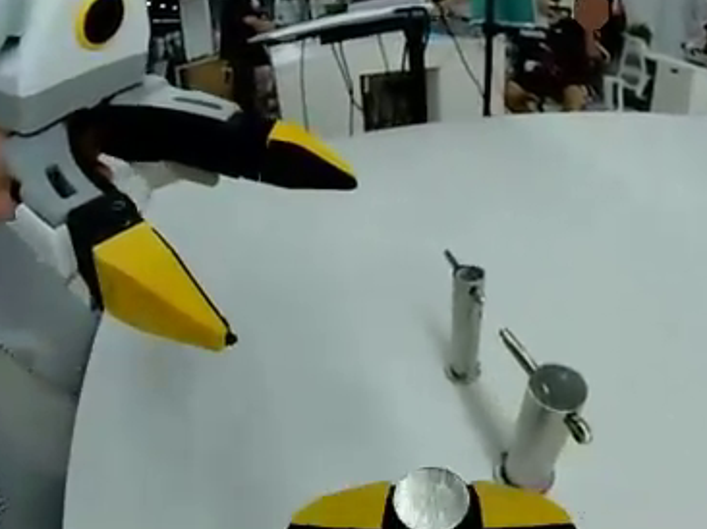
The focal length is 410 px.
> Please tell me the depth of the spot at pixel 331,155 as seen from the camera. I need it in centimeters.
around 19.2 cm
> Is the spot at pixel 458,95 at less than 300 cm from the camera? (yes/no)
yes
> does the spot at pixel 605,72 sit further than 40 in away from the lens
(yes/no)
yes
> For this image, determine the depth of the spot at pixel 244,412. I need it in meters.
around 0.198 m
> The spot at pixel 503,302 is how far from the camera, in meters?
around 0.239 m
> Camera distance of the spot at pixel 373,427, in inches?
around 7.1 in
